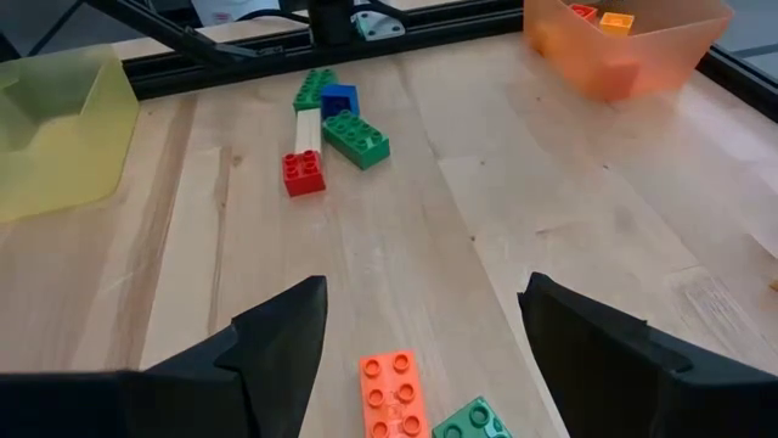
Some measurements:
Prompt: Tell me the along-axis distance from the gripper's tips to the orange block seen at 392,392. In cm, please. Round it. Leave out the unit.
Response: 7

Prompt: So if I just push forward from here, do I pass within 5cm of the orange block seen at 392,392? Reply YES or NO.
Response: NO.

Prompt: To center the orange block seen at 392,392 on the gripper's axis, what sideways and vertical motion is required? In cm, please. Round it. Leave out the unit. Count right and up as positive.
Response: [-1, -10]

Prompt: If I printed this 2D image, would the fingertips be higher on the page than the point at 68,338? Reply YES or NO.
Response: YES.

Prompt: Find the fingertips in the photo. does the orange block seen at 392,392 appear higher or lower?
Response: Lower.

